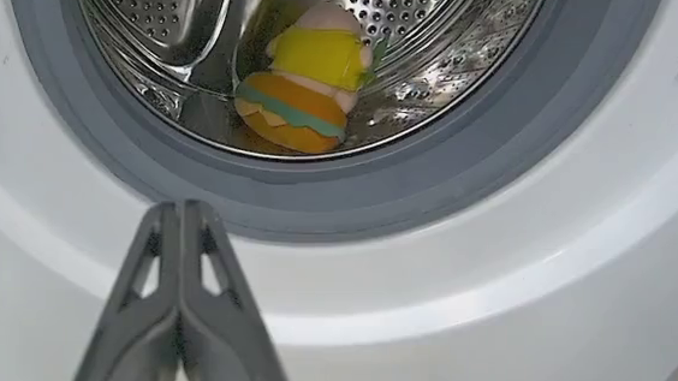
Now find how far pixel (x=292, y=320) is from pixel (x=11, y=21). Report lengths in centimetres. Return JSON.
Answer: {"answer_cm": 27.8}
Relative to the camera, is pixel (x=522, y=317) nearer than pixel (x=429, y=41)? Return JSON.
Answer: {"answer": true}
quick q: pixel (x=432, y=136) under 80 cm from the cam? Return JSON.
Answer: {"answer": true}
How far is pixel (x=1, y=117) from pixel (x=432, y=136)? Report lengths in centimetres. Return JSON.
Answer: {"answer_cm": 29.1}
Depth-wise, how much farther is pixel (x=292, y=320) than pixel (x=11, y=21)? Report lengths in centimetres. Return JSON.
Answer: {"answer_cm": 12.2}
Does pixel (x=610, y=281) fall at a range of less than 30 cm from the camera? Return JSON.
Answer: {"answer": false}
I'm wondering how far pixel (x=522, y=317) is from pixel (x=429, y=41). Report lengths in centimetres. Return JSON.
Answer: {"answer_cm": 37.9}
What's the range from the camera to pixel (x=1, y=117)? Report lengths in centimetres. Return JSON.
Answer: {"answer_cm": 34.2}
